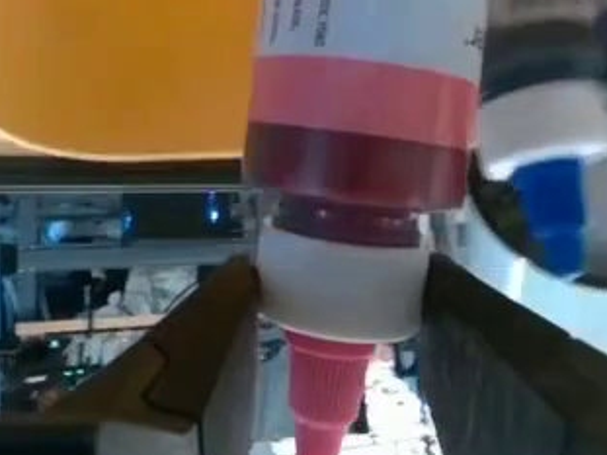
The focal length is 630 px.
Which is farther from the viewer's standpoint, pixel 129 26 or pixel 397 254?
pixel 129 26

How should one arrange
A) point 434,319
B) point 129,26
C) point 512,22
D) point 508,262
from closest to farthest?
point 434,319, point 512,22, point 129,26, point 508,262

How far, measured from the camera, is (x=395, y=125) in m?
0.091

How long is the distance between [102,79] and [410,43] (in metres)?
0.094

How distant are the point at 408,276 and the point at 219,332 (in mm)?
33

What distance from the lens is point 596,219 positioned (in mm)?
280

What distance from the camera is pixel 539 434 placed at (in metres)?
0.064

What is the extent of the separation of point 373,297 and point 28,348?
10.450ft

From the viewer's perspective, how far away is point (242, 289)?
8.8 centimetres

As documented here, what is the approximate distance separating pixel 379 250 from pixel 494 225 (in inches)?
7.71

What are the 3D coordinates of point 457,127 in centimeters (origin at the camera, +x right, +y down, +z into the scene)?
(2.3, -1.5, 9.5)

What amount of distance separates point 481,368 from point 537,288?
21.7 cm

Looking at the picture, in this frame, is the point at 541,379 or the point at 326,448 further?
the point at 326,448

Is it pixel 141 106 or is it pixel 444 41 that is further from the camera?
pixel 141 106

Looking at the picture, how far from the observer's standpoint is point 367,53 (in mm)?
89

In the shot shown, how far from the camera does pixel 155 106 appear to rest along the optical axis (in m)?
0.161

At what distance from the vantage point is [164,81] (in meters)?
0.163

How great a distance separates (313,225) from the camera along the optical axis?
0.311 ft

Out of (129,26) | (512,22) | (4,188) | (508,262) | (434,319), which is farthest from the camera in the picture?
(4,188)

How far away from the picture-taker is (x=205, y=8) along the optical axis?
0.169m

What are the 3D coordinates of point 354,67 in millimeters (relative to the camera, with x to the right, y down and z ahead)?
(7, -23, 90)

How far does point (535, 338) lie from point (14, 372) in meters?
3.275

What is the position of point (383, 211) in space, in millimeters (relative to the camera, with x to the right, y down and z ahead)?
(12, -2, 94)
